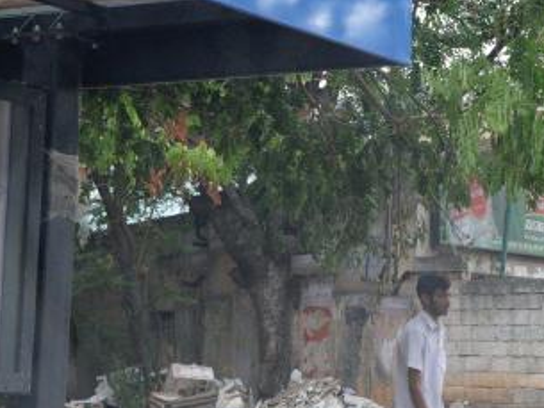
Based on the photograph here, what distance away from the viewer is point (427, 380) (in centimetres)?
897

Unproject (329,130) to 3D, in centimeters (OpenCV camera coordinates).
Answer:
(42, -54, 1175)

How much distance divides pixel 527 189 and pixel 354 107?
3.20 metres

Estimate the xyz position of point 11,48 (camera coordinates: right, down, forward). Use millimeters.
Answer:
(-1303, -778, 8030)

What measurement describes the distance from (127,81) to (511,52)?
7.13 ft

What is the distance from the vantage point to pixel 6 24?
26.0ft

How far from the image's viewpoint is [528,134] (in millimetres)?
8075

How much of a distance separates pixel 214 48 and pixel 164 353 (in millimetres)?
16075

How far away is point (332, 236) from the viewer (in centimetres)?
1863

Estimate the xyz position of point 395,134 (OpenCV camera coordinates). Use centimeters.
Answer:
(92, -52, 1178)

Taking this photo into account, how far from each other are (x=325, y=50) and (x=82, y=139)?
4955mm

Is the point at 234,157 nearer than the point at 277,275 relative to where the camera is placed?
Yes

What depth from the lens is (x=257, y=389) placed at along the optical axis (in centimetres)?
2188

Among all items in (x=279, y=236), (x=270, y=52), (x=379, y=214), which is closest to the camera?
(x=270, y=52)

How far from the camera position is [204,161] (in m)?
12.7

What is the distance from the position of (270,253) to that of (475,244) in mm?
2902

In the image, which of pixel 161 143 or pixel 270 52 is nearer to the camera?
pixel 270 52

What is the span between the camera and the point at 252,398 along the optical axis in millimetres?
21629

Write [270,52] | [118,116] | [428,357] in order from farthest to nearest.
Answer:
[118,116]
[428,357]
[270,52]

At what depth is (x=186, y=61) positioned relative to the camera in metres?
7.79

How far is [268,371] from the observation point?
852 inches

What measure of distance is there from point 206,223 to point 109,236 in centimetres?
179

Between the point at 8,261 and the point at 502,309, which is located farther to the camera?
the point at 502,309
